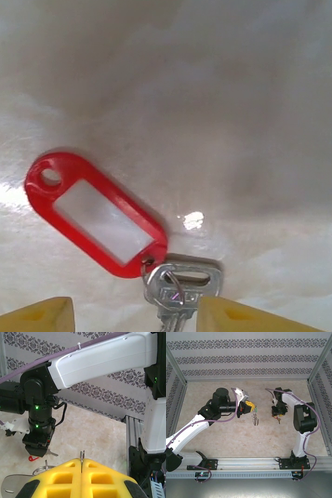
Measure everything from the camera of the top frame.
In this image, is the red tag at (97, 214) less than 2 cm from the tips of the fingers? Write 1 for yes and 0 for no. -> 0
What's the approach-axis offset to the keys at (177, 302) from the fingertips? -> In the pointing direction, the distance still to close between the jaws and the keys at (177, 302) is 2.6 cm.
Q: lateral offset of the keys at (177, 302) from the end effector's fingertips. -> The lateral offset of the keys at (177, 302) from the gripper fingertips is 1.4 cm right.
